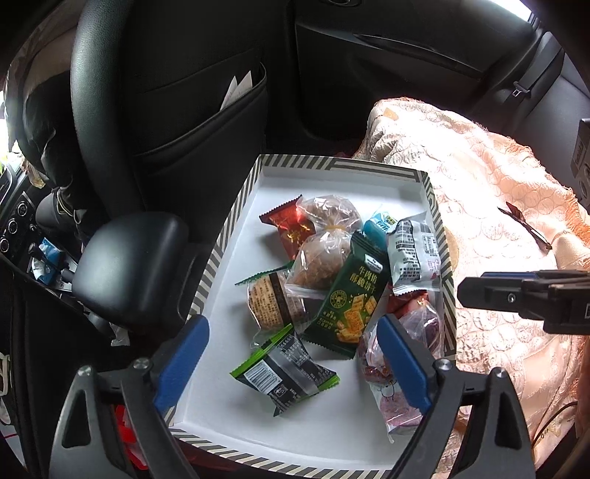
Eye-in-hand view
Prompt: Guess how far pixel <405, 241> is from the lens. Roughly is fine. Answer in a sentence.
Response: I'd say 174 millimetres.

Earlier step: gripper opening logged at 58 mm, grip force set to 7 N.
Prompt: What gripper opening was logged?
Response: The logged gripper opening was 58 mm.

Prompt: Tell me if the black-and-green packet at <284, 372> is nearer to the camera than 90 millimetres. Reply YES or NO.
Response: NO

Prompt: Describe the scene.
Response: Inside a car, a white tray with a striped rim holds several wrapped snacks. A peach quilted cover lies to its right, and black seats are to the left. Gripper fingers with blue pads reach in from the bottom.

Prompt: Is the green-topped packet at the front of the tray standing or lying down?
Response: Lying down

Prompt: What distance separates the black-and-green packet at <284, 372> from the striped-rim tray at <236, 206>? Roughly is fine. Answer in a sentence.
Response: I get 173 millimetres.

Prompt: Estimate how far from the lens pixel <371, 362> is. Roughly is fine. Tell me briefly.
Response: Looks like 135 millimetres.

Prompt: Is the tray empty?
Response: No, there are several packets in it.

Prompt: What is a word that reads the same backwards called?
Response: It is called a palindrome.

